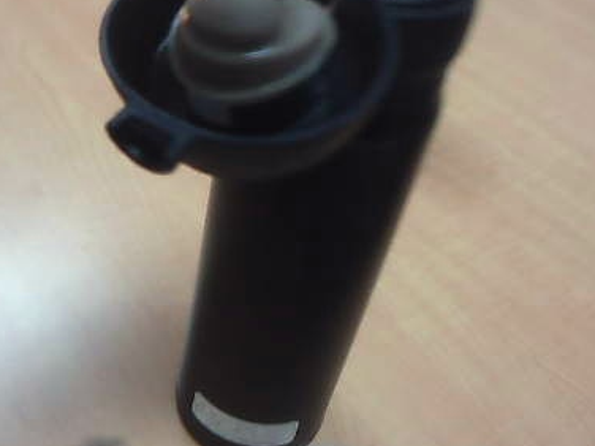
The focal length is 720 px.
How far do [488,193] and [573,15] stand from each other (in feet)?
1.17

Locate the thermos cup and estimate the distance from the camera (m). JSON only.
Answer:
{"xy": [303, 260], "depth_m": 0.215}

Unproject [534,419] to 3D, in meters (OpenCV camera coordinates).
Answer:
(0.108, 0.089, 0.337)

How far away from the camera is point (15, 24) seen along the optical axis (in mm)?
499

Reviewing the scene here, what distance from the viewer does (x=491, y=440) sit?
324 mm

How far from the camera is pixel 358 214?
0.676 feet

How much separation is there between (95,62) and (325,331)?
0.32 m

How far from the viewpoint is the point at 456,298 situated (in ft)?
1.26

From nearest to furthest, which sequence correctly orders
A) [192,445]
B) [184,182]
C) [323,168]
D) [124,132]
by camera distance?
1. [124,132]
2. [323,168]
3. [192,445]
4. [184,182]

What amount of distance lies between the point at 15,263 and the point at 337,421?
167 millimetres

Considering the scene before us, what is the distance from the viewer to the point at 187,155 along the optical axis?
0.448 feet

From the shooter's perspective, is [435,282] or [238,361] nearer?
[238,361]

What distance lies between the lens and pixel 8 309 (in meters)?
0.32

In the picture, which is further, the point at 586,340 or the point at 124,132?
the point at 586,340

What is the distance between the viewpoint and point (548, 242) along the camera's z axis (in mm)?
436

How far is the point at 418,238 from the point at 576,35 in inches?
14.94

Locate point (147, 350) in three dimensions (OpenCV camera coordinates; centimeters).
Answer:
(-6.6, 5.6, 32.1)

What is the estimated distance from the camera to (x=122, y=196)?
390mm
